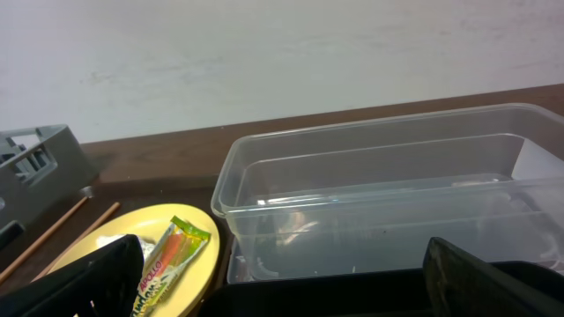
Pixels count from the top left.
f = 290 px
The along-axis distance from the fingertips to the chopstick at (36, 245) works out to 21 centimeters.
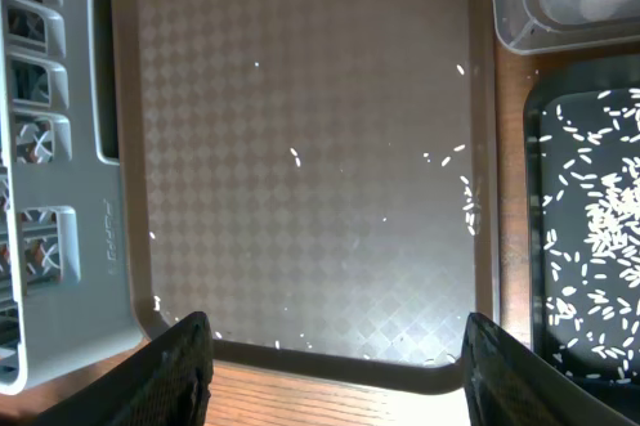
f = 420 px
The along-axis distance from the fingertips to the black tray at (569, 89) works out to 17 centimeters.
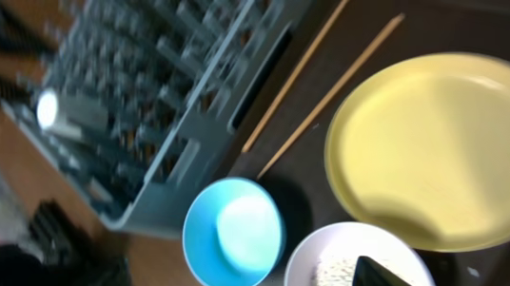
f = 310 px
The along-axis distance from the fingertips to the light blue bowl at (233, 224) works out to 24 centimeters.
